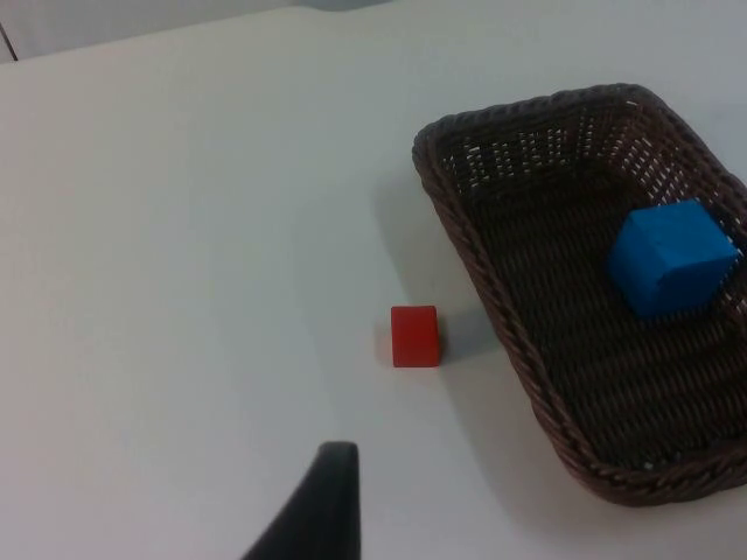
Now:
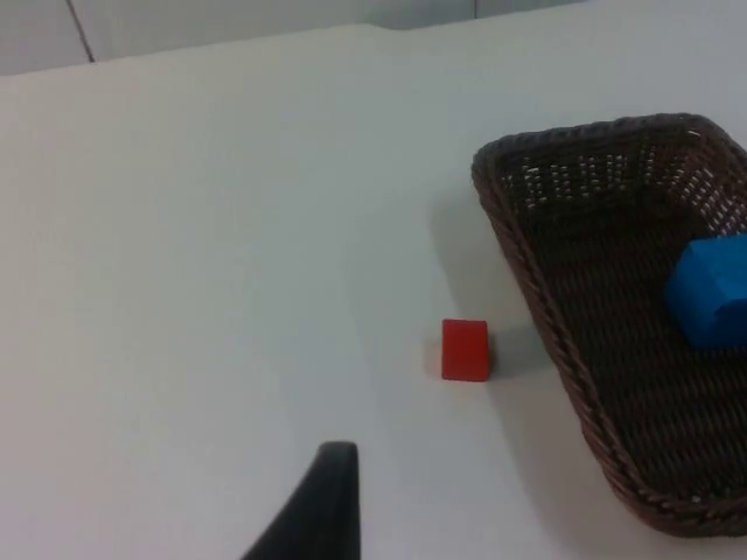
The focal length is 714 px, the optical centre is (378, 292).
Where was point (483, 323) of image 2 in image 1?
[432, 308]
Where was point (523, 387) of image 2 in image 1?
[475, 369]
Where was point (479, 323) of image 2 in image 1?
[427, 308]
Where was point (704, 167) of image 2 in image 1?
[642, 136]
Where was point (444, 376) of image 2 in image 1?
[395, 364]
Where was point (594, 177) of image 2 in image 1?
[535, 153]
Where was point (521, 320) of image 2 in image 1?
[469, 301]
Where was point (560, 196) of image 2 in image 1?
[503, 174]
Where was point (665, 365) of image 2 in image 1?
[613, 337]
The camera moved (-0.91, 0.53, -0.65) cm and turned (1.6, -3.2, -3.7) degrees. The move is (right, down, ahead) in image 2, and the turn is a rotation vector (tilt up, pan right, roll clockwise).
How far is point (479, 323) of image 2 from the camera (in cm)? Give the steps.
Same point in image 1: (427, 308)
Lens distortion: small
Corrected for the turn = (427, 308) rotated by (-1.6, 3.2, 3.7) degrees = (466, 333)
Parallax in x = 466 - 479 = -13 px
Pixels from centre = 466 - 378 = 88 px
Depth = (focal length · move right - pixels from centre · move ahead) / parallax = (714 · (-0.91) - 88 · (-0.65)) / (-13) = (-649.74 - (-57.2)) / (-13) = -592.54 / (-13) = 45.6 cm
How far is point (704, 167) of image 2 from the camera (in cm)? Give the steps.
Same point in image 1: (642, 136)
Lens distortion: small
Corrected for the turn = (642, 136) rotated by (-1.6, 3.2, 3.7) degrees = (696, 172)
Parallax in x = 696 - 704 = -8 px, too small to triangulate
Estimated depth ≈ 52.0 cm
